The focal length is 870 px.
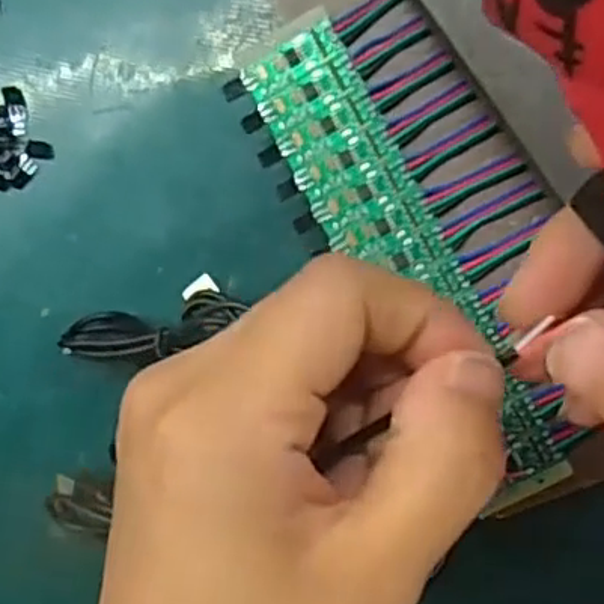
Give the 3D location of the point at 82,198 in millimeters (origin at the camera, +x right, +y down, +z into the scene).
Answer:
(-81, -38, 326)

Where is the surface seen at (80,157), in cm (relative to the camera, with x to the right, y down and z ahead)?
(-8.1, -5.3, 32.5)

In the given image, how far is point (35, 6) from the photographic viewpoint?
0.328m

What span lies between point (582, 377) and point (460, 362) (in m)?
0.025

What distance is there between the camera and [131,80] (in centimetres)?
32.2

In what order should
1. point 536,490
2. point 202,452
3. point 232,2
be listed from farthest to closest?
point 232,2 > point 536,490 > point 202,452

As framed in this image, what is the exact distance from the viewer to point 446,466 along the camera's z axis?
0.532 feet

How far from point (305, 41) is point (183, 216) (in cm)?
8.1

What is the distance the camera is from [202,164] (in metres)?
0.323

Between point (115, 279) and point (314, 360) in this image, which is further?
point (115, 279)

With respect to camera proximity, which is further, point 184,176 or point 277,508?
point 184,176

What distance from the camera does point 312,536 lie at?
16.0cm

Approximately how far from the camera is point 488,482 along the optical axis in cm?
16.4

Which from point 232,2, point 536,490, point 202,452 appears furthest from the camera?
point 232,2

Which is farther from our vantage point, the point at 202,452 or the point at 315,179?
the point at 315,179

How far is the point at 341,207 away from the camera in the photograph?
278 millimetres

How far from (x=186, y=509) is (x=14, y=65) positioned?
0.230 m

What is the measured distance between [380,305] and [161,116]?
0.594ft

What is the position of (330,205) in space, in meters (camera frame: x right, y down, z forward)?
(0.009, -0.030, 0.278)

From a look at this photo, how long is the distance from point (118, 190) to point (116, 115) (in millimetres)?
27

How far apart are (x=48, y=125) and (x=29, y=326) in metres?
0.074

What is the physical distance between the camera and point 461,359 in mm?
169

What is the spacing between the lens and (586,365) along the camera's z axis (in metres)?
0.169
